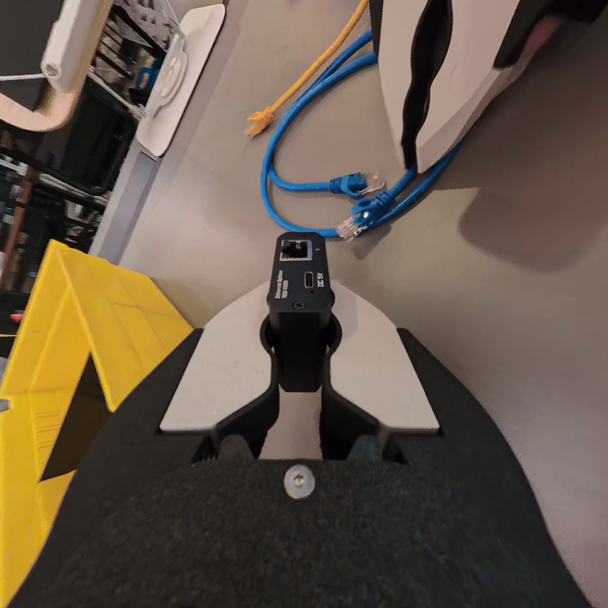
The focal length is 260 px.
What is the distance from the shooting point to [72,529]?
4.6cm

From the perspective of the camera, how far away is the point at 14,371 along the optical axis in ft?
1.01

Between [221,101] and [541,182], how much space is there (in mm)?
355

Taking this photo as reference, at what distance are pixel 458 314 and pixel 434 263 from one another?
1.26 inches

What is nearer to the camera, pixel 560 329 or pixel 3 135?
pixel 560 329

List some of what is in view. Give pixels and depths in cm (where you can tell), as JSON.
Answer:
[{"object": "blue cord", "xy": [267, 170]}, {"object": "yellow bin", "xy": [66, 345], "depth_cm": 33.1}, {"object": "small black switch", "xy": [301, 283], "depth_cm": 9.4}]

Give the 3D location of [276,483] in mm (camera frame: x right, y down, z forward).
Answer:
(-5, 34, 49)

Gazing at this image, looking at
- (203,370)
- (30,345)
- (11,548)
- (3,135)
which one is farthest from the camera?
(3,135)

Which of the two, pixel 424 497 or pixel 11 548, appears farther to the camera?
pixel 11 548

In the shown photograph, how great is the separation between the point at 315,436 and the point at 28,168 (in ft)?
7.75

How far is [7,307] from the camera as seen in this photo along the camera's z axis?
1859mm

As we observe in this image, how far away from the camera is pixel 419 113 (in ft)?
0.46

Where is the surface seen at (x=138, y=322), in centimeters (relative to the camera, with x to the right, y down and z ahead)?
(-14.1, 1.6, 21.8)

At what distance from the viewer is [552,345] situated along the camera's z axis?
0.11 meters

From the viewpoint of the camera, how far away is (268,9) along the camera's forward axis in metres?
0.29

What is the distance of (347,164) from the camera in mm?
195

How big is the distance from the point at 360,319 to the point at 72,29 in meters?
0.42

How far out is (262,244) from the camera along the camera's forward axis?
23.6cm
